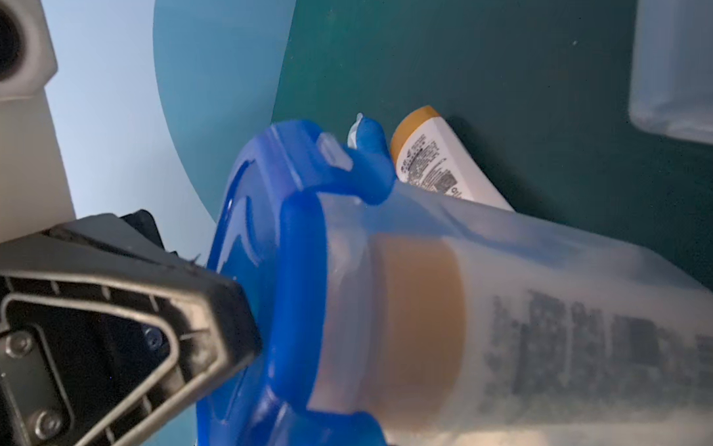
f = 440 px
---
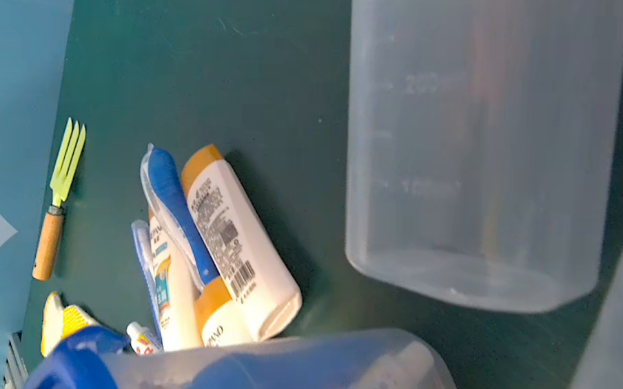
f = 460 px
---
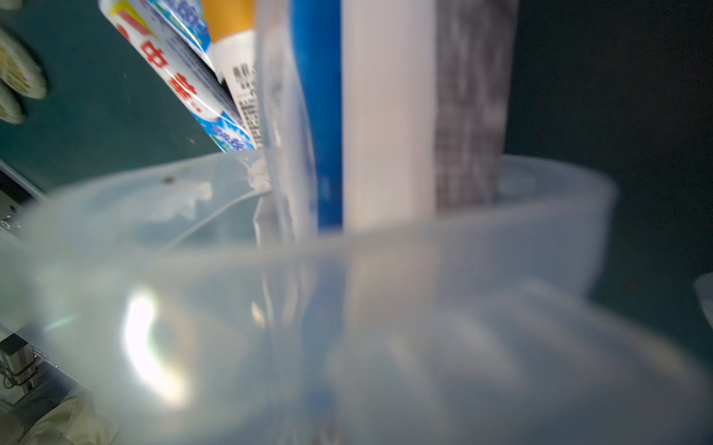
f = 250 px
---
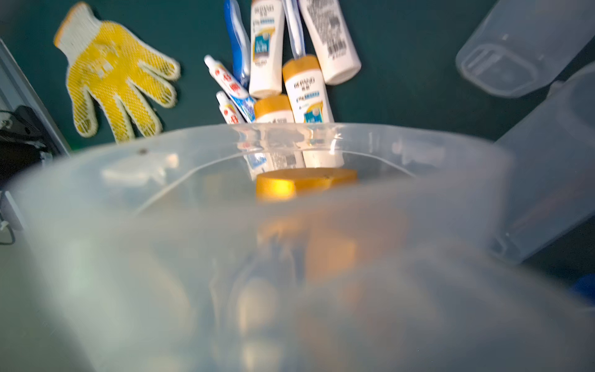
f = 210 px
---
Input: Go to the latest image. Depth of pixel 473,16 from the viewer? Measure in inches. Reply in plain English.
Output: Pixel 473,16 lies at roughly 8.6 inches from the camera.
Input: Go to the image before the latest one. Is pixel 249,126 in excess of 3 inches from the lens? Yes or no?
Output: Yes.
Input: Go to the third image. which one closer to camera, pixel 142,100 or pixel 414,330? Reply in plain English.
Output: Between pixel 142,100 and pixel 414,330, the one more in the foreground is pixel 414,330.
